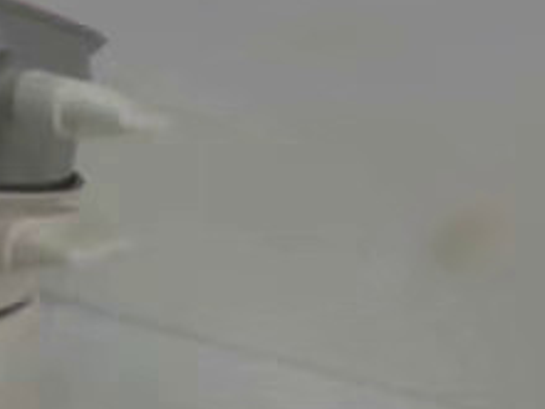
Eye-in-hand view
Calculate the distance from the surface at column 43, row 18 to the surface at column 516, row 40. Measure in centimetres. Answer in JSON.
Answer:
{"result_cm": 42.9}
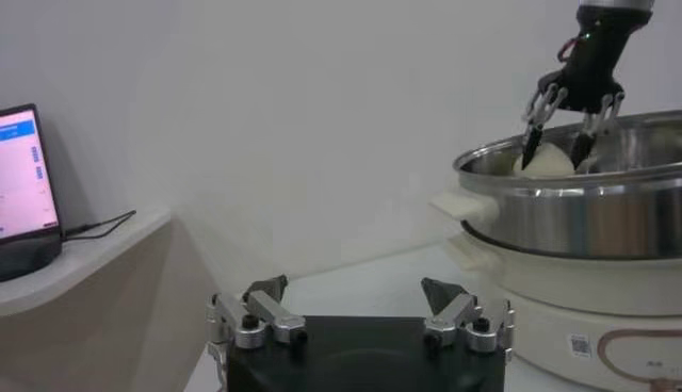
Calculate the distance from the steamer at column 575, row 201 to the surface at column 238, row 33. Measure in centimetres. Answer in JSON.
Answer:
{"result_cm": 60.5}
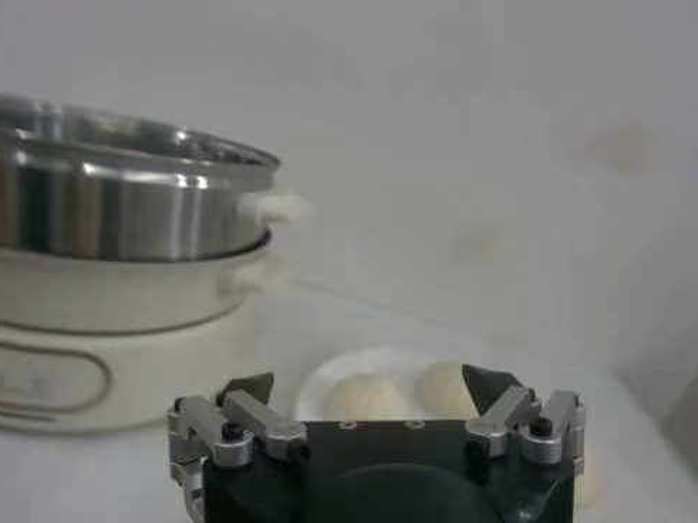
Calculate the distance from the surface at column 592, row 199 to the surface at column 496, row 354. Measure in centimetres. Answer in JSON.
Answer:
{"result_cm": 25.3}
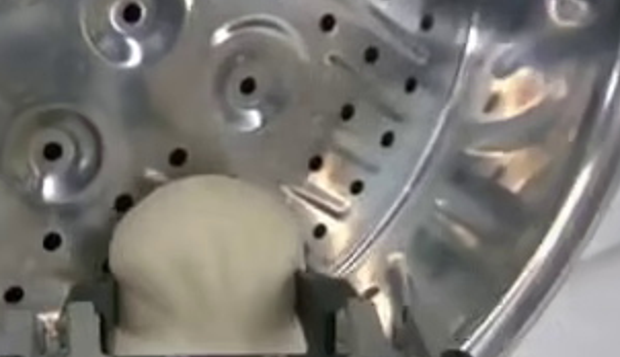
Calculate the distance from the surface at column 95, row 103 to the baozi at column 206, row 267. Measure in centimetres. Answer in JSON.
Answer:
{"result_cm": 6.5}
